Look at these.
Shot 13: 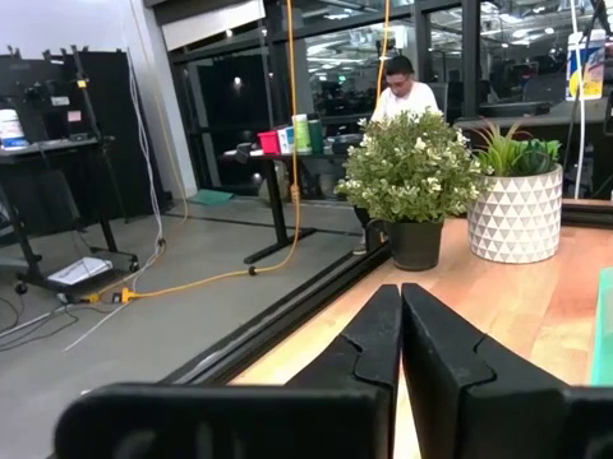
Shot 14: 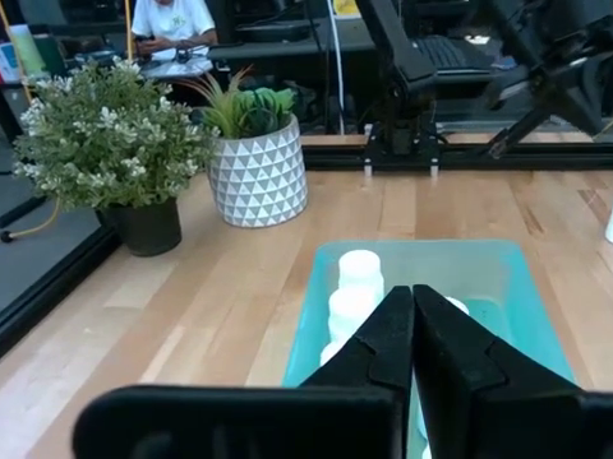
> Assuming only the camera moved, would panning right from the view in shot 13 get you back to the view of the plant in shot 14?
Yes
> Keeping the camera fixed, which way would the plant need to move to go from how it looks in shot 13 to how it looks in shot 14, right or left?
Left
